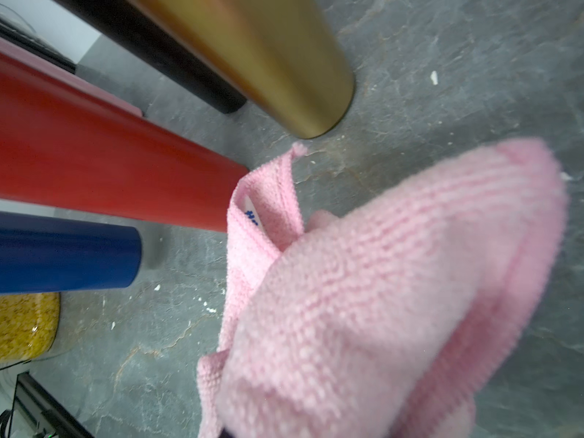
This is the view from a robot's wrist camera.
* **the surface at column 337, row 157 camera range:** 7.3 inches
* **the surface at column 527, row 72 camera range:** 5.3 inches
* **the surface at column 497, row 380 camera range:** 4.9 inches
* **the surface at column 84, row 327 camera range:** 14.9 inches
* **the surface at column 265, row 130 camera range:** 8.9 inches
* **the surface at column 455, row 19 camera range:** 6.1 inches
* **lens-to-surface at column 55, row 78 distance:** 4.4 inches
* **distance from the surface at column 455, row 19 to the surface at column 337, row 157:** 4.0 inches
